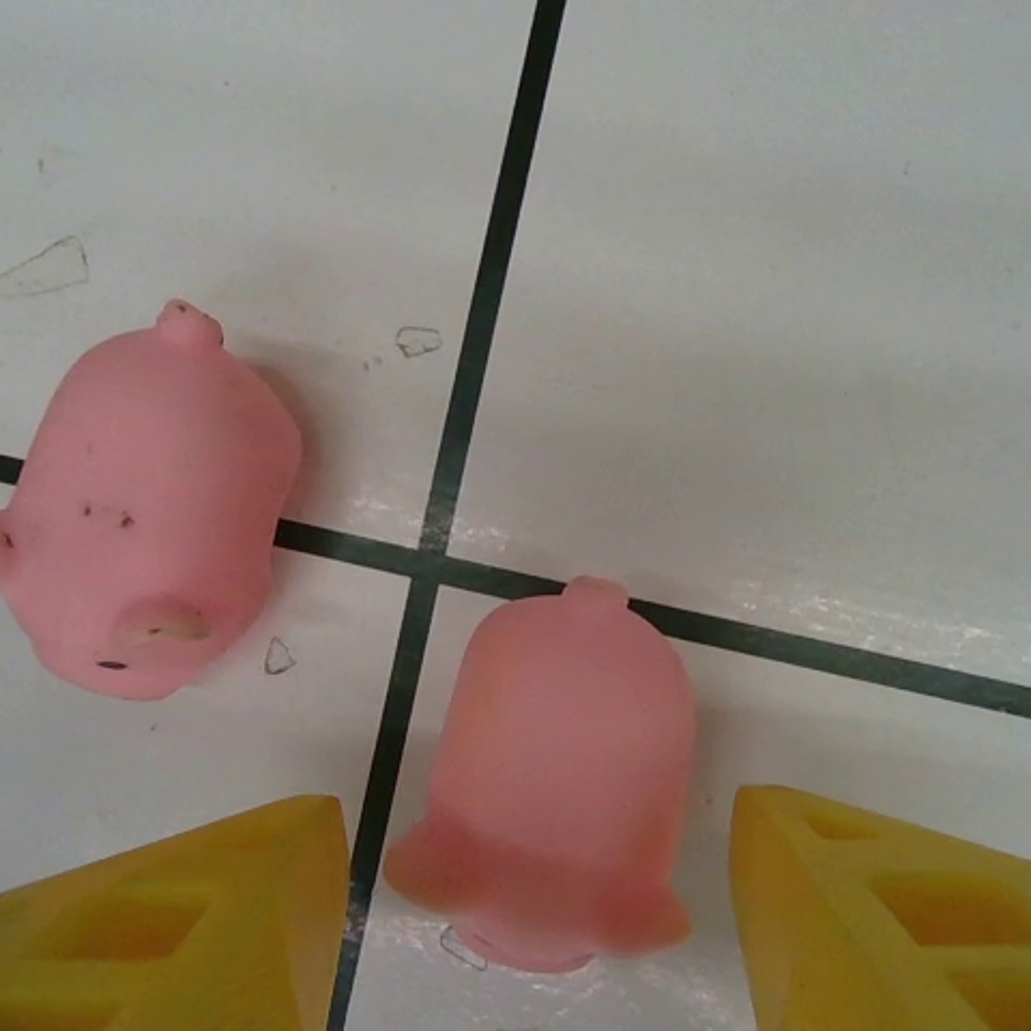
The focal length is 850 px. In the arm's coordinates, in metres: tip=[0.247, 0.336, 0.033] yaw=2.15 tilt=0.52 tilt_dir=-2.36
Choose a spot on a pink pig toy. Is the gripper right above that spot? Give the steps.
Pink pig toy: pixel (127, 546)
Going straight down, the gripper lands at: (536, 837)
Offset right in the picture ≈ -0.045 m
Offset up in the picture ≈ 0.032 m
Picture right, in the arm's axes = (cos(yaw), sin(yaw)) = (cos(2.15), sin(2.15)) = (-0.547, 0.837)
Picture up, in the arm's axes = (-sin(yaw), cos(yaw)) = (-0.837, -0.547)
Move = offset right × picture right + offset up × picture up = -0.045 × (-0.547, 0.837) + 0.032 × (-0.837, -0.547) = (-0.002, -0.055) m
Goal = tip + move = (0.247, 0.336) + (-0.002, -0.055) = (0.245, 0.281) m
Distance to move = √((-0.002)² + (-0.055)²) = 0.055 m
Lined up (within 0.02 m)? 0.055 ≥ 0.02, so no
